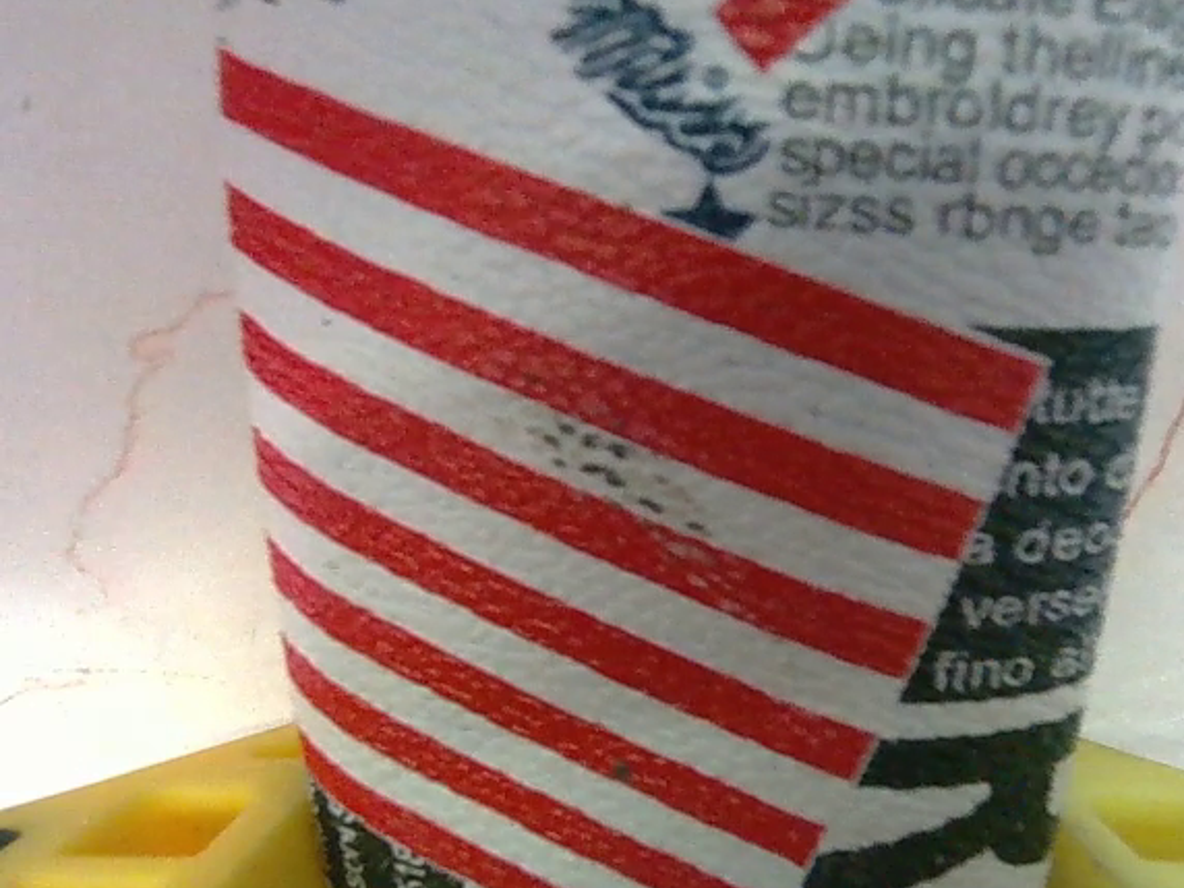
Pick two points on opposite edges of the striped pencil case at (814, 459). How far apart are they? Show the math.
Actual size ≈ 5.8 cm
Edges: (257, 459), (1133, 459)
Size in pixels = 1133 - 257 = 876 px
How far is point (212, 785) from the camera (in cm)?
7.2
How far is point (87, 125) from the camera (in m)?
0.07
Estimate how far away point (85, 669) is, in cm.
9.9
